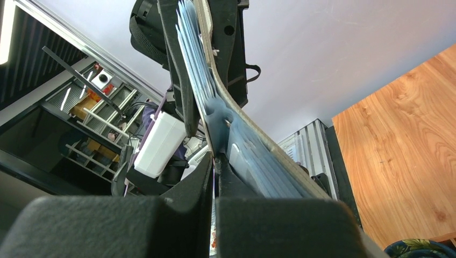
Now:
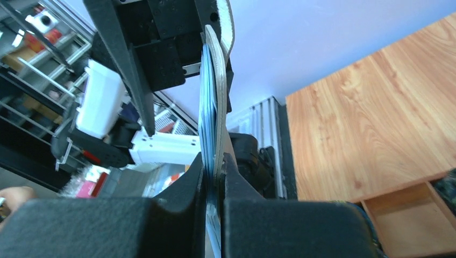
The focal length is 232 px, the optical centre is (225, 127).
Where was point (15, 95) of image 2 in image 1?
[82, 140]
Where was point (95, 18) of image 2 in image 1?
moved
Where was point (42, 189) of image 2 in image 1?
hidden
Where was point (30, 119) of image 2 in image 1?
[93, 159]
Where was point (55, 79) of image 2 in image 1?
[111, 122]
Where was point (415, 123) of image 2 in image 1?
out of view
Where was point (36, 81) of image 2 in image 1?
[97, 125]
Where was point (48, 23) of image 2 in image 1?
[105, 81]
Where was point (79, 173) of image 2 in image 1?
hidden
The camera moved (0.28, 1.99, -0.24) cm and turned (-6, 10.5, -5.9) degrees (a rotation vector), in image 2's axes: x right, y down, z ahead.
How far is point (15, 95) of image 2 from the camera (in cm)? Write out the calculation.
Match in image 1: (82, 140)
Lens distortion: small
Corrected for the turn = (82, 140) rotated by (6, -10.5, 5.9) degrees = (15, 96)
Disparity in y = 96 - 95 = 1 px, too small to triangulate
Depth ≈ 360.0 cm
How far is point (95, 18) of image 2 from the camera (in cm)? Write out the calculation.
Match in image 1: it moved, so can't triangulate
Depth ≈ 18.0 cm
